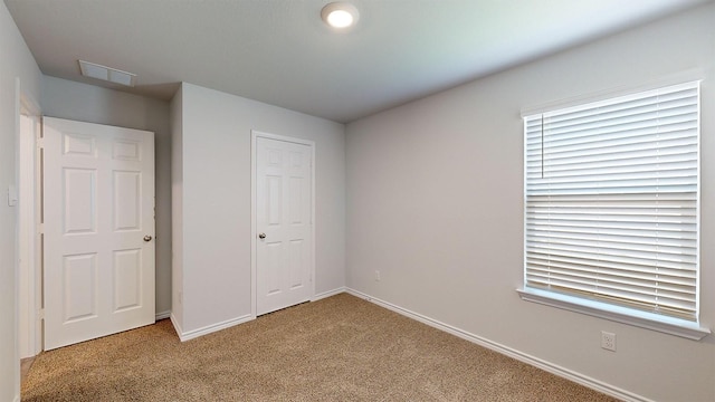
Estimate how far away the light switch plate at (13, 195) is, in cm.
171.5
